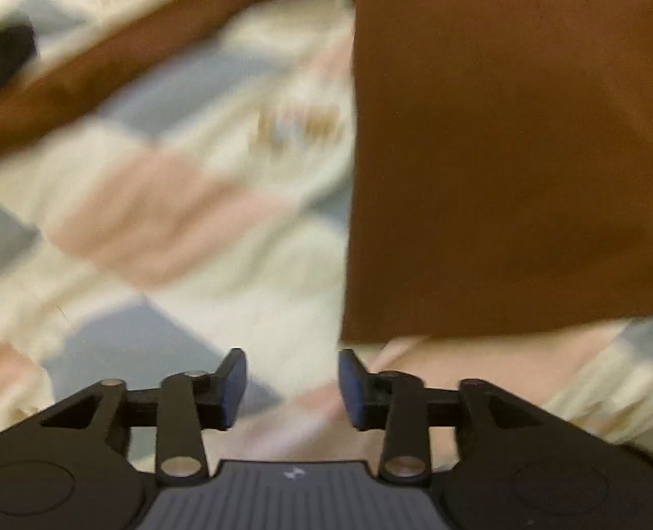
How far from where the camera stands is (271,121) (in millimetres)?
306

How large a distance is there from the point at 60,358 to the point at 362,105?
34.3cm

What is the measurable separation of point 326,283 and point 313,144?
0.374 feet

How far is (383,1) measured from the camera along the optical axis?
0.320 metres

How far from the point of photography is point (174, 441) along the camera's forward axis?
2.57 inches

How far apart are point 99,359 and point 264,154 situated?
0.218m

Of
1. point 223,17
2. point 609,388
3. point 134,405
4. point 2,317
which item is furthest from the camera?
point 223,17

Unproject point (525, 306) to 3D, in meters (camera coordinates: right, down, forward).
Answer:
(0.141, 0.029, 0.244)

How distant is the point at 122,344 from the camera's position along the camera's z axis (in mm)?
268

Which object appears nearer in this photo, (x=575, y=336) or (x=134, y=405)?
(x=134, y=405)

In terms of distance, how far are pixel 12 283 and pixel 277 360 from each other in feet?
0.947

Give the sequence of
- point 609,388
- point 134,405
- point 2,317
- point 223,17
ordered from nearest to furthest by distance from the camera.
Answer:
point 134,405
point 609,388
point 2,317
point 223,17

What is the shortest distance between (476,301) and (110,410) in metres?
0.234

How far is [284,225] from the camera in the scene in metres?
0.290

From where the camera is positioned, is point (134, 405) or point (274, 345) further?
point (274, 345)

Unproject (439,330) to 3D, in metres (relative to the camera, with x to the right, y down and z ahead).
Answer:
(0.076, 0.044, 0.248)

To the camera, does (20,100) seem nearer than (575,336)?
No

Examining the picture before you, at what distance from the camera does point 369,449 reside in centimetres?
23.3

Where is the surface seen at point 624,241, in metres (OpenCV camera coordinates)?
(0.243, -0.018, 0.240)

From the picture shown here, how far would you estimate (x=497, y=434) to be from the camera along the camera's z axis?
0.067 m

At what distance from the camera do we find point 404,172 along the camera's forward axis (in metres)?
0.276

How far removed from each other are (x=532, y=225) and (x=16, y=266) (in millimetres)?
469

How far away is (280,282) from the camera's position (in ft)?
0.926
